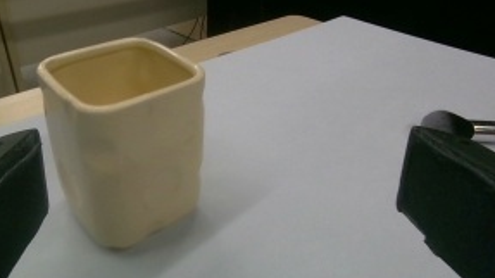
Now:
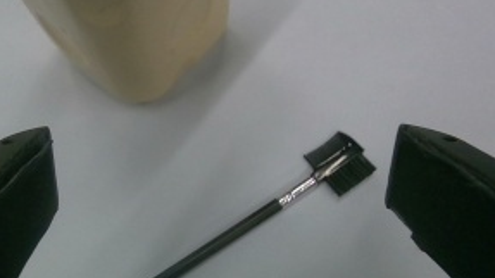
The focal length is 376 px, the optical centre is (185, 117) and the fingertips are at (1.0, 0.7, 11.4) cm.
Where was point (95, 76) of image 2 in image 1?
[83, 216]
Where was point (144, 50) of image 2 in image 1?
[123, 198]
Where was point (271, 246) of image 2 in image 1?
out of view
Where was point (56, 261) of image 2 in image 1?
out of view
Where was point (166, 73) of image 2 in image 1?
[138, 223]
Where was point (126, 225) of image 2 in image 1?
out of view
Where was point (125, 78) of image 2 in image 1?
[105, 219]
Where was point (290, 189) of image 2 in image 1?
out of view
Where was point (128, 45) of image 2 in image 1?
[113, 190]
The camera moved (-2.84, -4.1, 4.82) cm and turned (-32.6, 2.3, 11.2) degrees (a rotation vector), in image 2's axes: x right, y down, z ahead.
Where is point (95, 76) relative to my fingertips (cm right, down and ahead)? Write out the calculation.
Match in image 1: (83, 216)
Lens distortion: small
Without the rotation = (83, 216) rotated by (32.6, -2.3, -11.2) degrees = (66, 18)
Parallax in y = 18 - 76 = -58 px
Pixels from centre = 18 - 117 = -99 px
Depth = (focal length * move down - pixels from centre * move ahead) / parallax = (376 * (-4.1) - (-99) * 4.82) / (-58) = (-1541.6 - (-477.18)) / (-58) = -1064.42 / (-58) = 18.4 cm
Right of the camera = (x - centre x) * depth / focal length = (95 - 185) * 18.4 / 376 = -4.4 cm
Down from the camera = (y - centre y) * depth / focal length = (76 - 117) * 18.4 / 376 = -2.0 cm
From the fingertips = (right, down, depth) - fingertips = (-4.4, -2.0, 18.4) - (1.0, 0.7, 11.4) = (-5.4, -2.7, 7.0) cm
If I closed now, would that point be between the fingertips? no
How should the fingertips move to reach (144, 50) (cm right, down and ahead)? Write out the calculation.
Match in image 1: (123, 198)
Lens distortion: small
Without the rotation = (123, 198) rotated by (32.6, -2.3, -11.2) degrees = (100, -9)
Parallax in y = -9 - 50 = -59 px
Pixels from centre = -9 - 117 = -126 px
Depth = (focal length * move down - pixels from centre * move ahead) / parallax = (376 * (-4.1) - (-126) * 4.82) / (-59) = (-1541.6 - (-607.32)) / (-59) = -934.28 / (-59) = 15.8 cm
Right of the camera = (x - centre x) * depth / focal length = (144 - 185) * 15.8 / 376 = -1.7 cm
Down from the camera = (y - centre y) * depth / focal length = (50 - 117) * 15.8 / 376 = -2.8 cm
From the fingertips = (right, down, depth) - fingertips = (-1.7, -2.8, 15.8) - (1.0, 0.7, 11.4) = (-2.7, -3.5, 4.4) cm
If I closed now, would that point be between the fingertips? no
